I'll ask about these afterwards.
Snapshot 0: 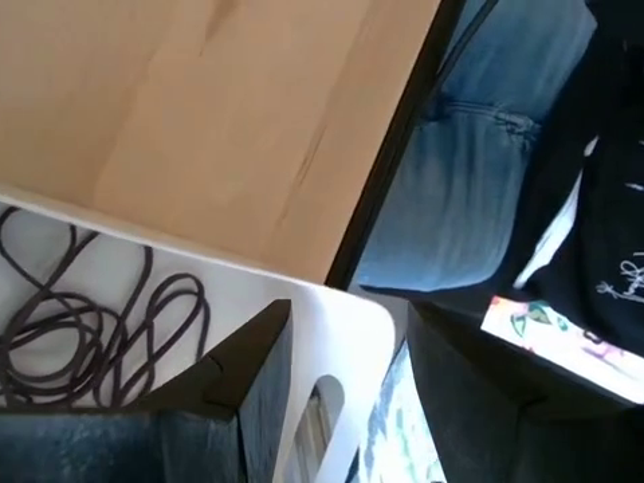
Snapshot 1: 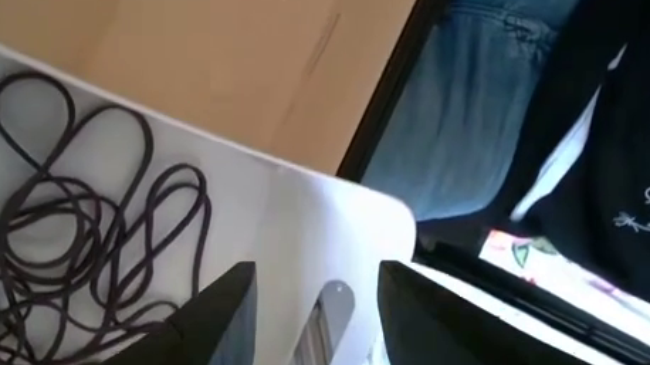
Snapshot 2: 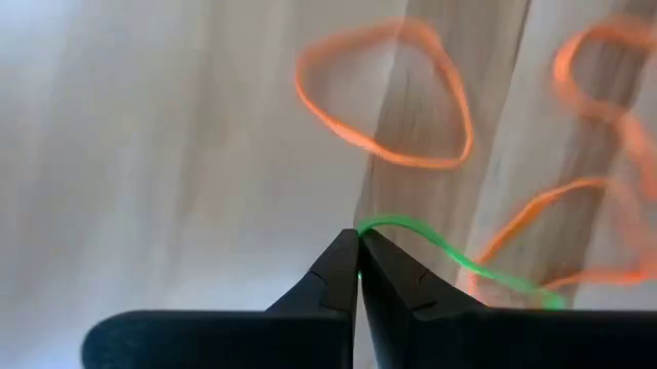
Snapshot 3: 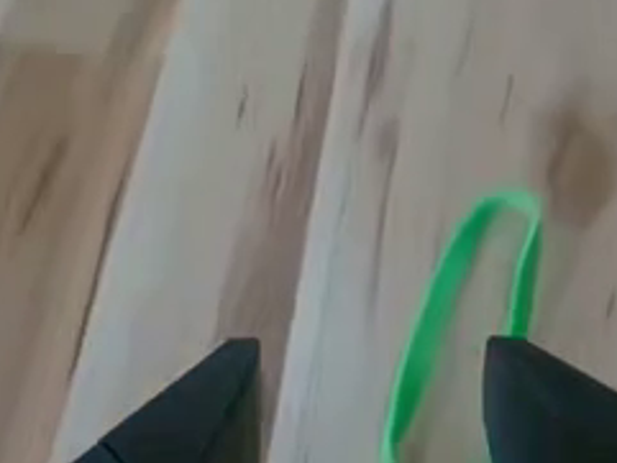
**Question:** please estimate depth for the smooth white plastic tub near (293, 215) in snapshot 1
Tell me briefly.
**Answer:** Around 0.219 m.

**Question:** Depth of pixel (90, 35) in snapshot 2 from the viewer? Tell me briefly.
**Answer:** Looks like 0.130 m.

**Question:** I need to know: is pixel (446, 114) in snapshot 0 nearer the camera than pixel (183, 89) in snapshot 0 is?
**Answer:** No.

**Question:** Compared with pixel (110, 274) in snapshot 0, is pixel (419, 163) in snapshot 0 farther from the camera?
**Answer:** Yes.

